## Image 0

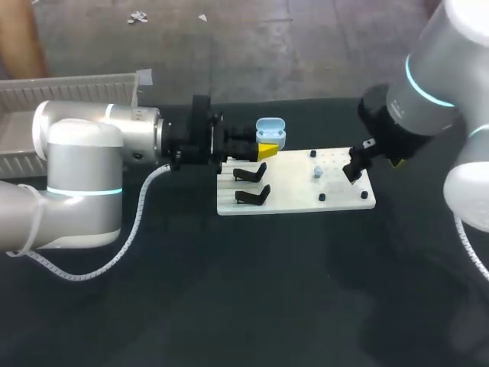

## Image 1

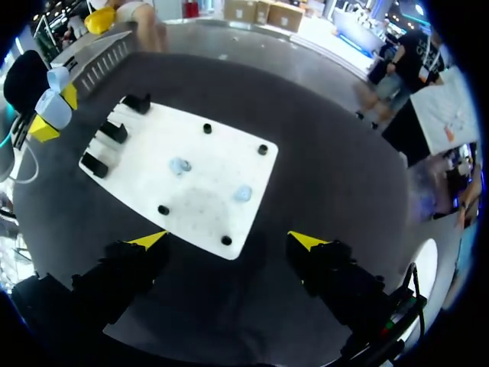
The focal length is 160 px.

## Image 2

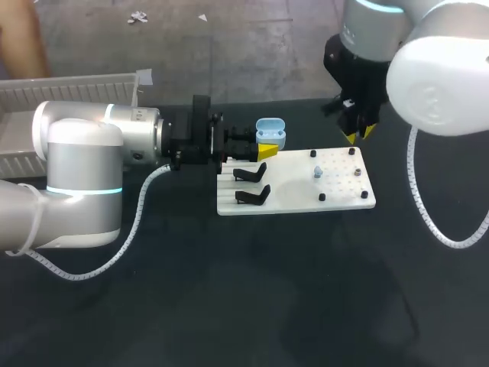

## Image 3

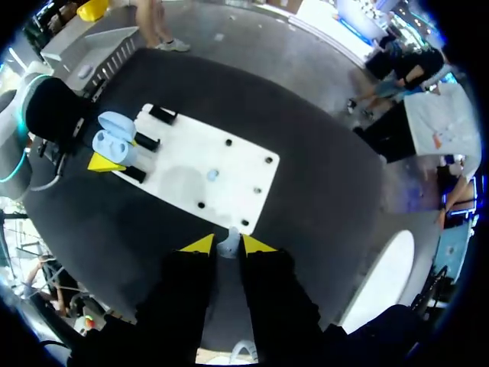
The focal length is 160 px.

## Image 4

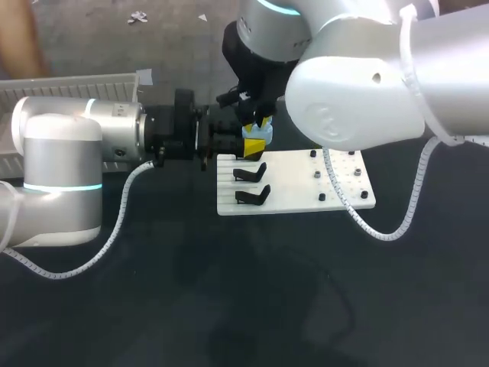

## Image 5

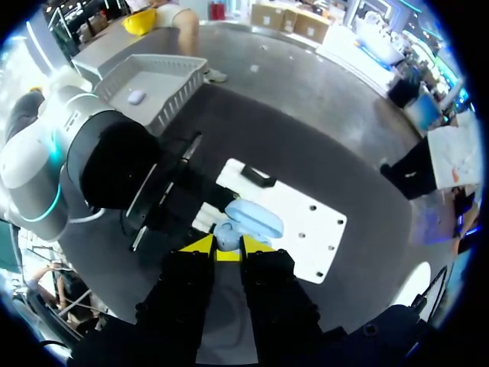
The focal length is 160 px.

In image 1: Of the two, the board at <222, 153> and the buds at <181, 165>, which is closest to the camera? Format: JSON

{"value": "buds"}

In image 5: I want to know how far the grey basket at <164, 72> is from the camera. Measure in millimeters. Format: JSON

{"value_mm": 405}

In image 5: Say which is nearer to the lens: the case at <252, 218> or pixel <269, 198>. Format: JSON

{"value": "case at <252, 218>"}

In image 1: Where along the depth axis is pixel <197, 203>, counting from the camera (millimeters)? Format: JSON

{"value_mm": 184}

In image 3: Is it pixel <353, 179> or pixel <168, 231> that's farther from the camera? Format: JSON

{"value": "pixel <353, 179>"}

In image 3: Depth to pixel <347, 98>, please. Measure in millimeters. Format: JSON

{"value_mm": 1304}

